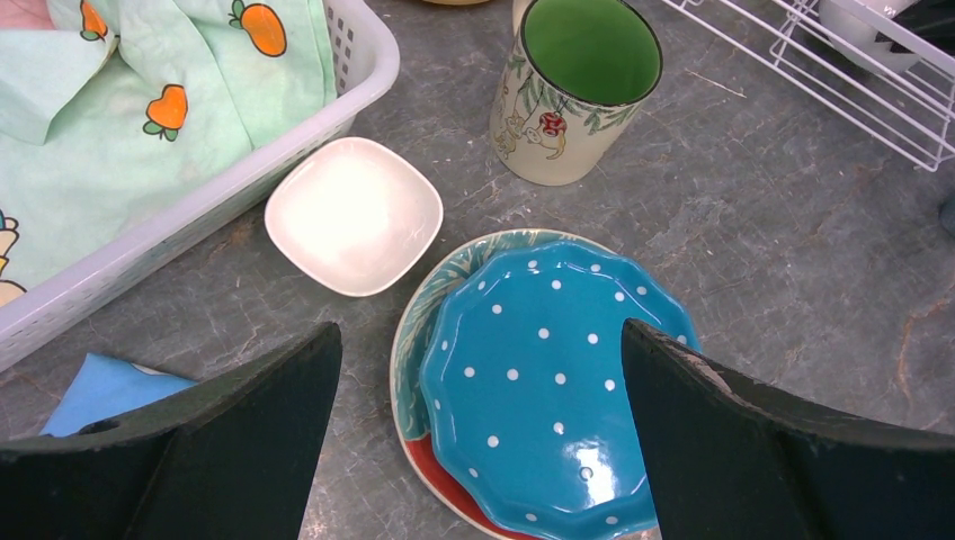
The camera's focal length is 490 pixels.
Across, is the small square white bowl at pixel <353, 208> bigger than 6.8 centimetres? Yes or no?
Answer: Yes
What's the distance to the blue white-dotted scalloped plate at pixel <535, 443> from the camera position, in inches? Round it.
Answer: 12
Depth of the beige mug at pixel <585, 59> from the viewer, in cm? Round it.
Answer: 38
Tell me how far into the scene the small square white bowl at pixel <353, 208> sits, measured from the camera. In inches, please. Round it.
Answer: 14
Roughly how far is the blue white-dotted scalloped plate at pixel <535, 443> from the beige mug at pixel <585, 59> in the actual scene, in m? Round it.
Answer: 0.29
